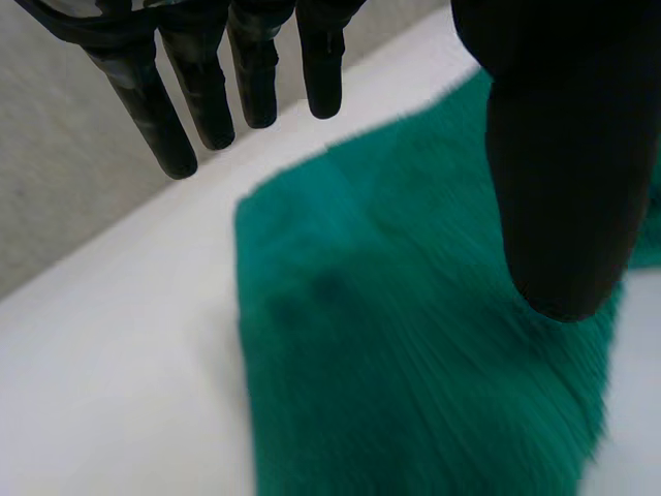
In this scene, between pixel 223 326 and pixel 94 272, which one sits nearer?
pixel 223 326

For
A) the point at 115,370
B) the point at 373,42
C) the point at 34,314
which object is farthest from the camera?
the point at 373,42

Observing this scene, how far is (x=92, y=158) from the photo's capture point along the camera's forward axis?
1.878ft

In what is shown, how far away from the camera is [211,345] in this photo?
22.9 cm

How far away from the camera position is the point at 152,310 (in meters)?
0.296

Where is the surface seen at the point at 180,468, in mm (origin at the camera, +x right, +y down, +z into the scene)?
(-64, 92, 171)

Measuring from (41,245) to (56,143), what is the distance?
0.467ft

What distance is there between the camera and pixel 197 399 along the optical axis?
0.200m

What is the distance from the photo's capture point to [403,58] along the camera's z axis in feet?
2.029

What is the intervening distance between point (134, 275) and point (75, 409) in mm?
154

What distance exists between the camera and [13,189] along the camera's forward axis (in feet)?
1.736

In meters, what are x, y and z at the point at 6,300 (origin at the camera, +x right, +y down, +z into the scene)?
(-0.430, 0.064, 0.531)

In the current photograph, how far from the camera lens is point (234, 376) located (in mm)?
202

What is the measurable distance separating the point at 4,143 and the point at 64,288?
0.749ft

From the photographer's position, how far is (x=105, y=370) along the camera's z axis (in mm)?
258

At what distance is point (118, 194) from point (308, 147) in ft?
1.076

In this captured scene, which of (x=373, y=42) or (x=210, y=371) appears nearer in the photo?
(x=210, y=371)

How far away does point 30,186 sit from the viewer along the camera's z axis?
0.538 meters

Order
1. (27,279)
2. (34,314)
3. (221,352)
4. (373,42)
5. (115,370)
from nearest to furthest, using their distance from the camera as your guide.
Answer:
1. (221,352)
2. (115,370)
3. (34,314)
4. (27,279)
5. (373,42)

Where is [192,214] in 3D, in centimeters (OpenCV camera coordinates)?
(-15.4, -4.1, 44.9)

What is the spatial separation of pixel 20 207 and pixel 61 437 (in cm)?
44.3

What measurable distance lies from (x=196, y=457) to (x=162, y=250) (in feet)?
0.852

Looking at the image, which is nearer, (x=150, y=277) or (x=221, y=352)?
(x=221, y=352)
